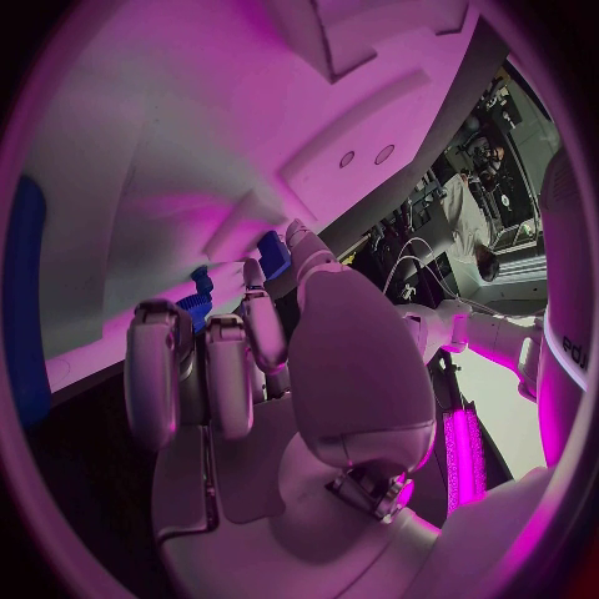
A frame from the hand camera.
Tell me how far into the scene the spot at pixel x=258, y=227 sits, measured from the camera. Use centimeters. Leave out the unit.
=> 11.2
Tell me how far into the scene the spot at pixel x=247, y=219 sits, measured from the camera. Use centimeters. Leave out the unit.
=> 9.5
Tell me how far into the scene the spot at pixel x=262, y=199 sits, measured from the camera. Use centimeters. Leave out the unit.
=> 9.1
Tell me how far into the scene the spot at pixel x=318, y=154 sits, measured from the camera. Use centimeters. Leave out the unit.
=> 7.9
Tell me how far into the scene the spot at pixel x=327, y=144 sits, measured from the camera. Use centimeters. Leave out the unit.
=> 7.6
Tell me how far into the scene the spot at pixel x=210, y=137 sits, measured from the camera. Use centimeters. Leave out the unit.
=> 4.6
